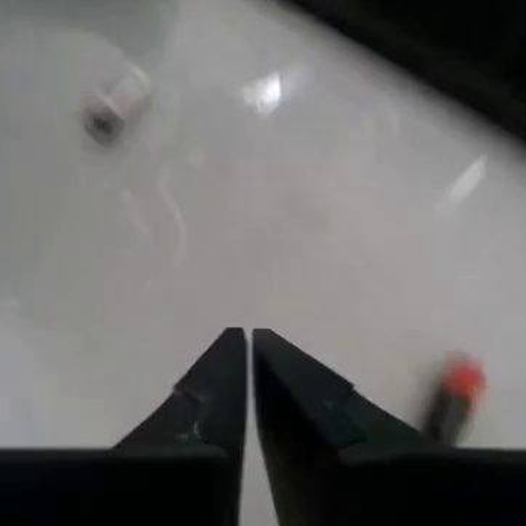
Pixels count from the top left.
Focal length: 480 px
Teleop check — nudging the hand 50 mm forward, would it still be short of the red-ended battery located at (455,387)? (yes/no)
yes

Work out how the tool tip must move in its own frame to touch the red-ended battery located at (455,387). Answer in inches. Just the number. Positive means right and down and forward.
(+3.5, +2.2, +2.5)

